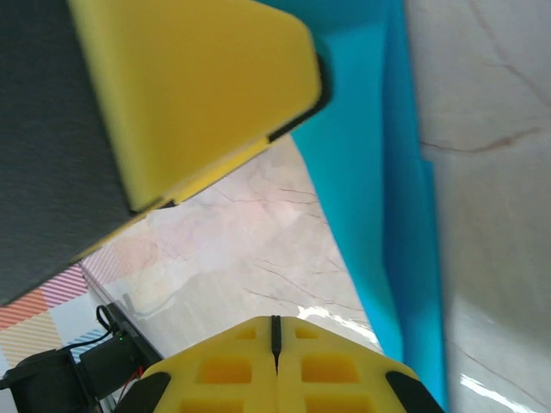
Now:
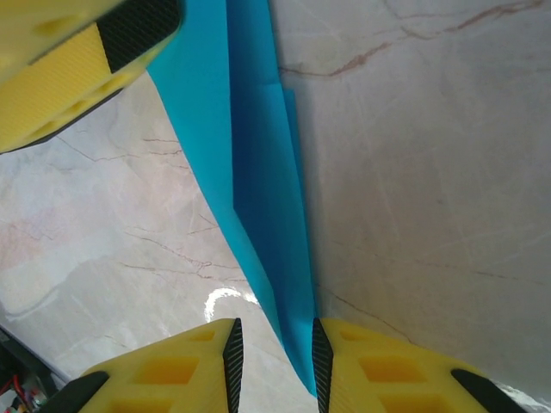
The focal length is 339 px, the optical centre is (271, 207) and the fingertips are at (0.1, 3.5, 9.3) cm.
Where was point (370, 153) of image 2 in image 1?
[512, 223]
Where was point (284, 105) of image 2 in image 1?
[423, 174]
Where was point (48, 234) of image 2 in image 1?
[183, 255]
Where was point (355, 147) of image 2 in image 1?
[496, 216]
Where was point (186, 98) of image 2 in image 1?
[327, 162]
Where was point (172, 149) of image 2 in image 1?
[307, 199]
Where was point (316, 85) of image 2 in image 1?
[455, 159]
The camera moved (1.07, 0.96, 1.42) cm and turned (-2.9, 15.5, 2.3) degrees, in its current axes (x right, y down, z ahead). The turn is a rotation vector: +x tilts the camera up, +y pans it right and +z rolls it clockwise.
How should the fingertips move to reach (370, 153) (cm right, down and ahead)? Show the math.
Same point in image 1: (512, 223)
Lens distortion: small
Corrected for the turn = (512, 223) rotated by (2.9, -15.5, -2.3) degrees = (394, 198)
Shift in y = 198 − 153 = 45 px
Pixels from centre = 198 − 207 = -9 px
Depth = (focal length × move down − pixels from centre × move ahead) / shift = (339 × 0.96 − (-9) × 1.42) / 45 = (325.44 − (-12.78)) / 45 = 338.22 / 45 = 7.5 cm
Right of the camera = (x − centre x) × depth / focal length = (370 − 271) × 7.5 / 339 = 2.2 cm
Down from the camera = (y − centre y) × depth / focal length = (153 − 207) × 7.5 / 339 = -1.2 cm
Offset = (right, down, depth) − fingertips = (2.2, -1.2, 7.5) − (0.1, 3.5, 9.3) = (2.1, -4.7, -1.8) cm
Would the fingertips close on that exact spot? no
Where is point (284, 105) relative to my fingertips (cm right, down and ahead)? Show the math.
Same point in image 1: (423, 174)
Lens distortion: small
Corrected for the turn = (423, 174) rotated by (2.9, -15.5, -2.3) degrees = (322, 156)
Shift in y = 156 − 105 = 51 px
Pixels from centre = 156 − 207 = -51 px
Depth = (focal length × move down − pixels from centre × move ahead) / shift = (339 × 0.96 − (-51) × 1.42) / 51 = (325.44 − (-72.42)) / 51 = 397.86 / 51 = 7.8 cm
Right of the camera = (x − centre x) × depth / focal length = (284 − 271) × 7.8 / 339 = 0.3 cm
Down from the camera = (y − centre y) × depth / focal length = (105 − 207) × 7.8 / 339 = -2.3 cm
Offset = (right, down, depth) − fingertips = (0.3, -2.3, 7.8) − (0.1, 3.5, 9.3) = (0.2, -5.8, -1.5) cm
Would the fingertips close on that exact spot? no
